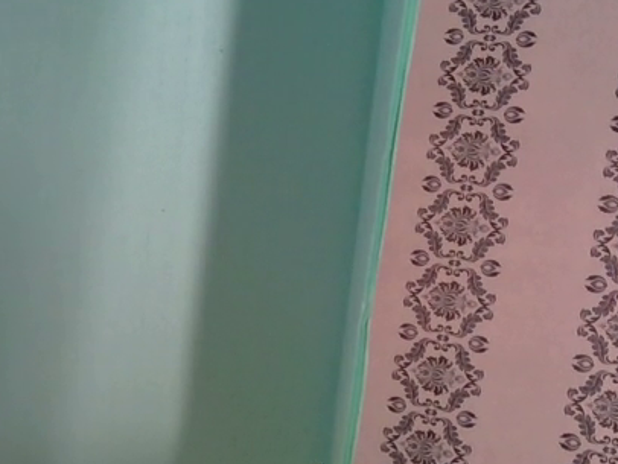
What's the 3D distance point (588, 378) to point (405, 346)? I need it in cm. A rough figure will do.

14cm

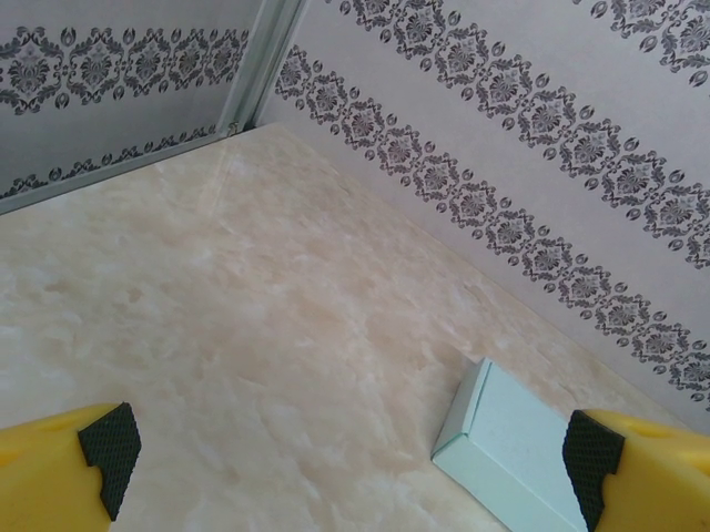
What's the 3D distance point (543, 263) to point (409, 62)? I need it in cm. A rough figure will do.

30cm

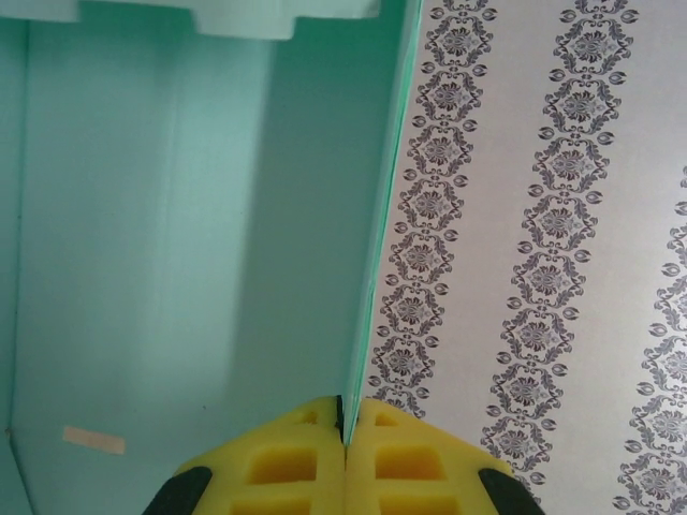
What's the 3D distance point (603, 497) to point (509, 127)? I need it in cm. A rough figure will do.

39cm

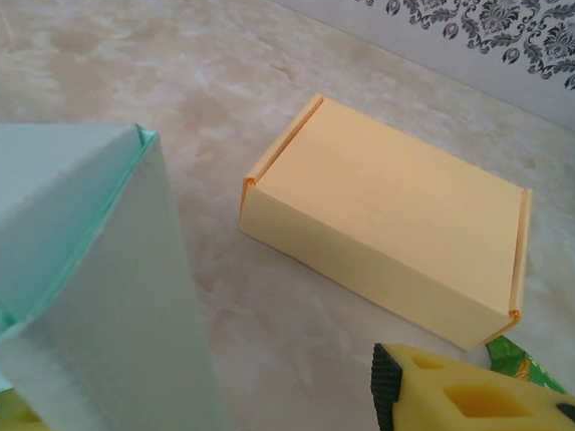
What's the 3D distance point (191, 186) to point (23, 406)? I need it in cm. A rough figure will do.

20cm

